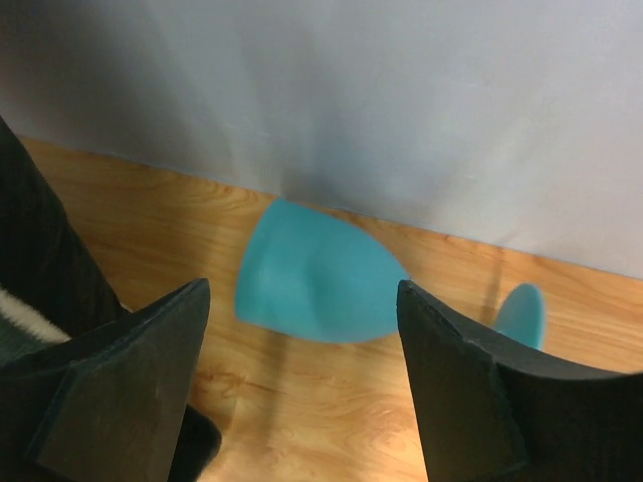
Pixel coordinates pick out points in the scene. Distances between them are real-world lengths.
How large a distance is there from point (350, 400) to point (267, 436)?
0.061 m

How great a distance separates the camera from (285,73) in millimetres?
186

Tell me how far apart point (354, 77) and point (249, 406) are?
22.1 centimetres

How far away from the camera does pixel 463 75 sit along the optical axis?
15.6cm

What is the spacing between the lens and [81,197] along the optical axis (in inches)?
13.03

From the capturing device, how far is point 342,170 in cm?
25.7

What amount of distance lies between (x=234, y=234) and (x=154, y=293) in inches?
3.00

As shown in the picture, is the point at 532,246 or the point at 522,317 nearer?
the point at 522,317

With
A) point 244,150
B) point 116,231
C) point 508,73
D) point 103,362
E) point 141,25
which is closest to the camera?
point 103,362

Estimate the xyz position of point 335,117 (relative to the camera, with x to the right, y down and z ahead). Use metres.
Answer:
(0.009, -0.064, 0.207)

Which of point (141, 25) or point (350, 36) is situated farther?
point (141, 25)

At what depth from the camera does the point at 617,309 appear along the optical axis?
0.275 metres

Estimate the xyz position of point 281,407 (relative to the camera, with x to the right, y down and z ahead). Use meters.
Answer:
(-0.025, 0.117, 0.269)

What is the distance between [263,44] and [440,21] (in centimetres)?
7.7

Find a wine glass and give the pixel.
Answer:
[322,272]

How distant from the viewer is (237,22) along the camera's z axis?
0.537ft

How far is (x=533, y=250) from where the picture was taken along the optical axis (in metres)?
0.286

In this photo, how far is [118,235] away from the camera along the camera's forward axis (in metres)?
0.318
